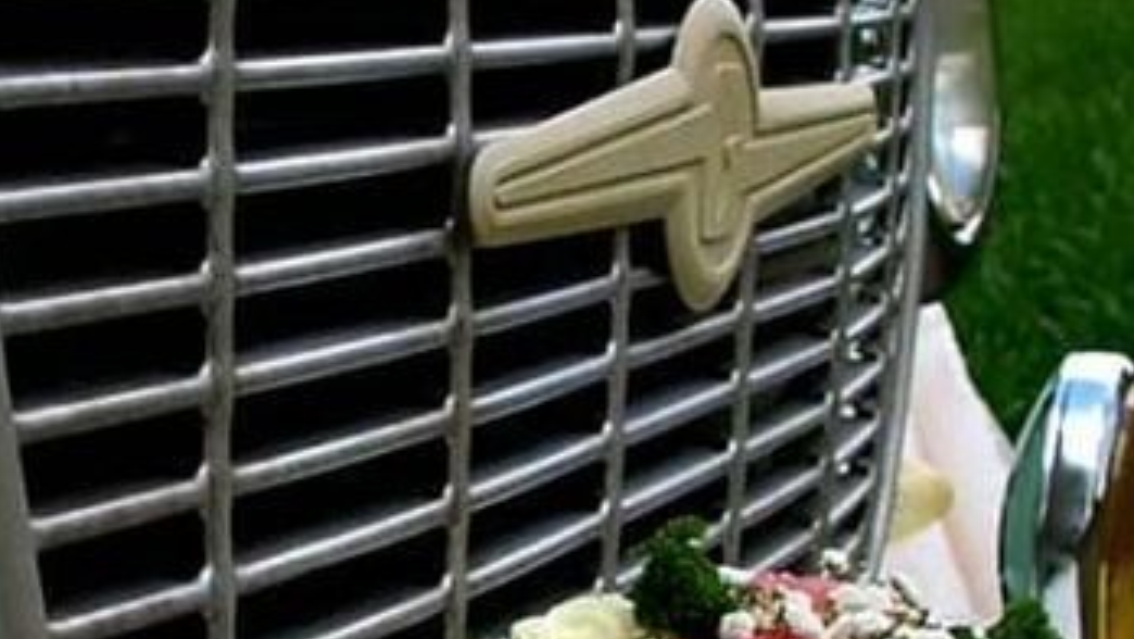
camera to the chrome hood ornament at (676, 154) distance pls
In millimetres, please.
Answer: 1179 millimetres
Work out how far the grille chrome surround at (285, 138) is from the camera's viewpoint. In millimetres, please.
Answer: 1079 millimetres
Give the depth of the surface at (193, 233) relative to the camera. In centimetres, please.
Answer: 103 centimetres
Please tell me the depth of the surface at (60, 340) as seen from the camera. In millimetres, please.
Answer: 1009 millimetres
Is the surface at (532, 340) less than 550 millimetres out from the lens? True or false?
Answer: False
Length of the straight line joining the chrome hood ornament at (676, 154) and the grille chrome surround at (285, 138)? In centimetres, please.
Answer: 14 centimetres
